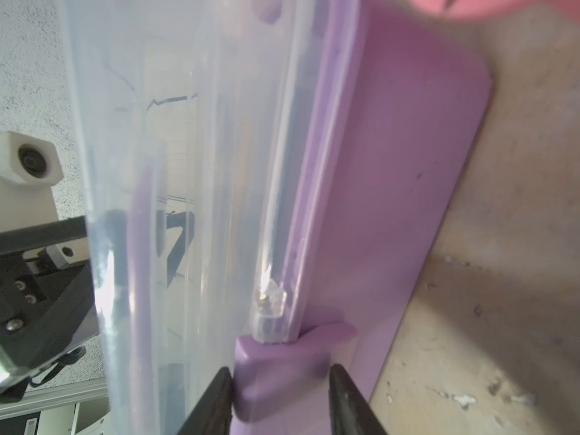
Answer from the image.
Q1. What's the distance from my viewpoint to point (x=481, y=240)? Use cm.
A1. 9.1

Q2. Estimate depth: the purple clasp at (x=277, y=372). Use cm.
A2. 8.0

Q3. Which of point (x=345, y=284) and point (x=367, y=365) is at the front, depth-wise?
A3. point (x=345, y=284)

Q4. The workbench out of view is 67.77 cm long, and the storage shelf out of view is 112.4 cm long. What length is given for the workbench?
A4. 67.77 cm

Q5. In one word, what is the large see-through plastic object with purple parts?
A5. Container

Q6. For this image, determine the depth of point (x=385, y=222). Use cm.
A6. 9.3

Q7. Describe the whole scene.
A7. A clear plastic container with purple parts fills much of the view, with two dark gripper fingertips at a purple clasp near the bottom edge. Black and white mechanical equipment is on the left, and a worn, light brownish surface is on the right. Part of a pinkish-red object shows at the top right.

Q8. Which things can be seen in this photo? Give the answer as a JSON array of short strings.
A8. ["clear plastic container", "purple lid with a clasp", "dark gripper fingertips", "black and white mechanical equipment", "speckled light-coloured surface", "pinkish-red object"]

